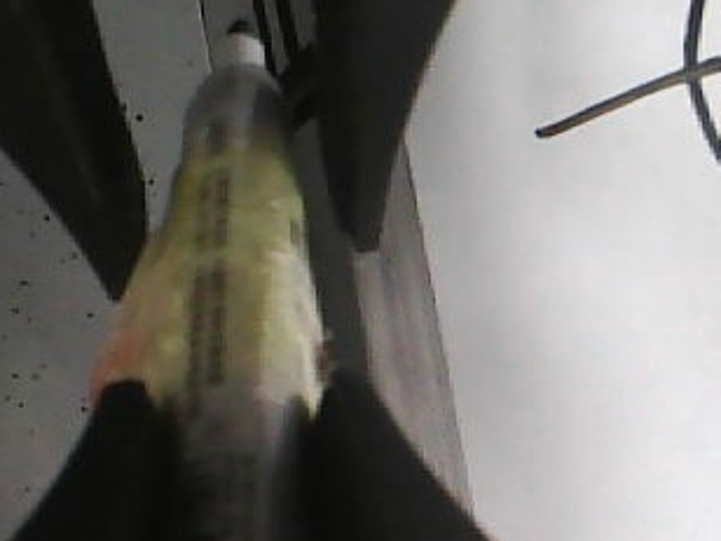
Verify: the spot at x=3, y=94 has smaller depth from the camera than the spot at x=506, y=19. Format: JSON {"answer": true}
Would you say the spot at x=162, y=1 sits under 800mm away from the camera? Format: JSON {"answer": false}
Need depth of the spot at x=40, y=167 from the camera. In mm, please. Roughly is fine. Format: JSON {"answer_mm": 136}
What's the depth to the spot at x=338, y=275 (mm)? Roughly is fine. Format: JSON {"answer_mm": 299}
For the spot at x=165, y=258 and the spot at x=675, y=52, which is farther from the camera? Format: JSON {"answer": "spot at x=675, y=52"}
